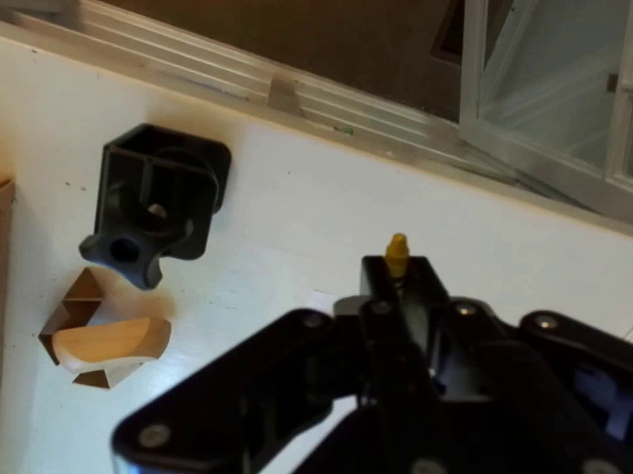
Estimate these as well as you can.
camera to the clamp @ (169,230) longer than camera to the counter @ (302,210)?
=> no
